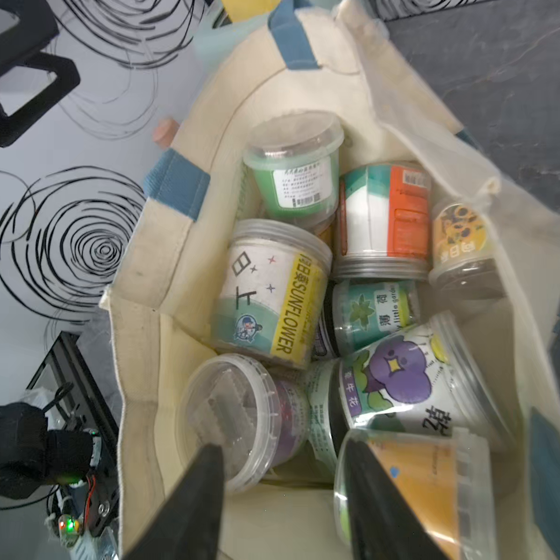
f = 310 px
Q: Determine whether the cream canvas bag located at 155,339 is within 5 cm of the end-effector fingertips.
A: nope
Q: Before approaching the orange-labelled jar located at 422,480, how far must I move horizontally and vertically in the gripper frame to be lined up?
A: You'd move 0.061 m right and 0.049 m down.
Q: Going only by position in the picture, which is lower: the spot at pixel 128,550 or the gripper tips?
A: In the picture, the spot at pixel 128,550 appears lower than the gripper tips.
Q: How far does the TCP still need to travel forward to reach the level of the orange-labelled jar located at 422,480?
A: Close to 0.025 m.
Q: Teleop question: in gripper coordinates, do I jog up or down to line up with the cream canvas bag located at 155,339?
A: Shift down.
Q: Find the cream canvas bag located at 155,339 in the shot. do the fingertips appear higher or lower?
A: In the shot, the fingertips appear lower than the cream canvas bag located at 155,339.
